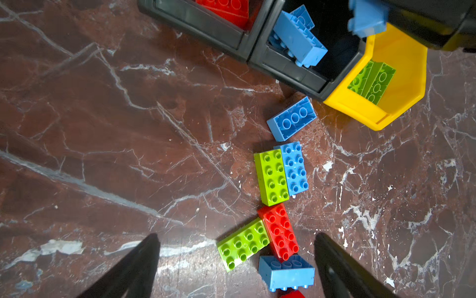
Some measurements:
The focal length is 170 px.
- If the gripper's lateral error is its position minus the blue studded plastic brick at (288, 122)'s, with rightward positive in the camera view, is that error positive or negative?
- negative
- Plotting raw top-origin pixel (x, y) centers on a standard y-up chart, which point sits nearer the chart's bottom, the green lego at (243, 243) or the blue studded plastic brick at (288, 122)?
- the blue studded plastic brick
- If detections are sorted by top-left-origin y in ascending order, which comes first, the green lego at (243, 243) or the blue studded plastic brick at (288, 122)?
- the blue studded plastic brick
- To slide the yellow bin at (390, 47) toward the centre of the photo, which side of it should I push, left or right?
- right
